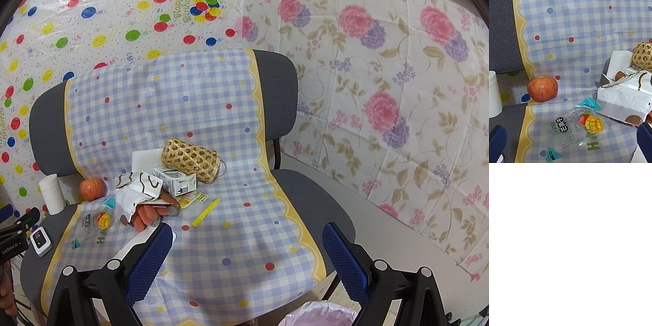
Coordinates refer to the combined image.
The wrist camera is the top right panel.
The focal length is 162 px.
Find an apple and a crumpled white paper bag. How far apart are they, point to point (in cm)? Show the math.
Apple: pixel (543, 88), depth ~ 40.3 cm
Crumpled white paper bag: pixel (627, 97), depth ~ 30.7 cm
Difference across the image ~ 18.2 cm
Depth difference = 40.3 - 30.7 = 9.6 cm
Straight-line distance = sqrt(difference across the image**2 + depth difference**2) = sqrt(18.2**2 + 9.6**2) = 20.6 cm
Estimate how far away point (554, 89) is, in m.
0.422
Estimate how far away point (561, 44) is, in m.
0.396
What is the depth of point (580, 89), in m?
0.474
